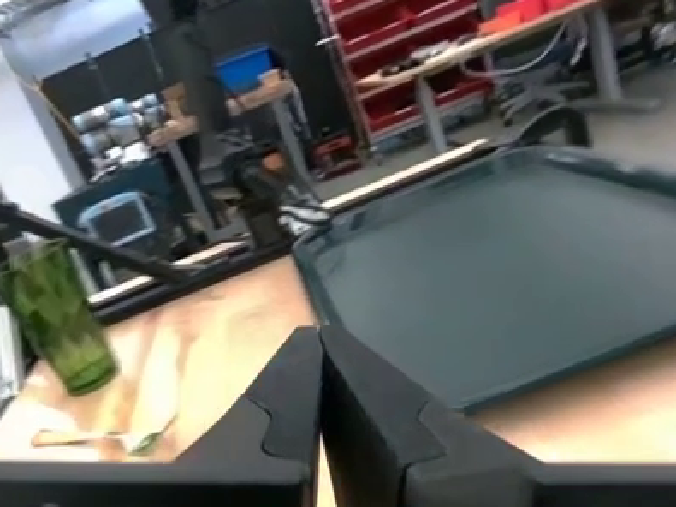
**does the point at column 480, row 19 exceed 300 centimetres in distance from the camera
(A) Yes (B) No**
(A)

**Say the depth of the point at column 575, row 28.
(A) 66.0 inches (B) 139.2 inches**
(B)

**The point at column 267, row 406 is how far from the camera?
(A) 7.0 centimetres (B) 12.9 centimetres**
(A)

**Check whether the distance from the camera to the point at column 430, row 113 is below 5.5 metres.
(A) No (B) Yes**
(B)

